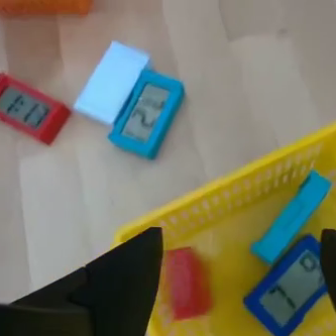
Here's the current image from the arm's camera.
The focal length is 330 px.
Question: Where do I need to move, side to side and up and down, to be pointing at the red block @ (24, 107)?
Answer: Left by 0.156 meters; up by 0.026 meters

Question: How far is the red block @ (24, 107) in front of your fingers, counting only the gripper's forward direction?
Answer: Approximately 0.162 meters

